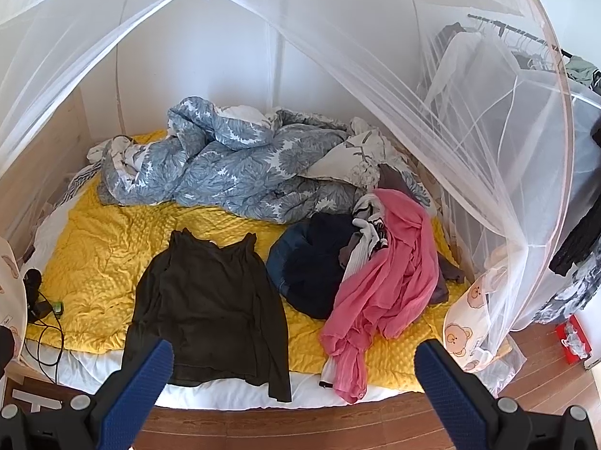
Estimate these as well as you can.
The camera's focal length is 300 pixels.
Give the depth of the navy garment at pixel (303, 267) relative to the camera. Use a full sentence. In this image, the depth of the navy garment at pixel (303, 267) is roughly 86.2 centimetres.
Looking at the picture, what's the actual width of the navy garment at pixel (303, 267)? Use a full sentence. The real width of the navy garment at pixel (303, 267) is roughly 24.6 centimetres.
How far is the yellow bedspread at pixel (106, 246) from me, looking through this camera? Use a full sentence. The distance from the camera to the yellow bedspread at pixel (106, 246) is 92.3 centimetres.
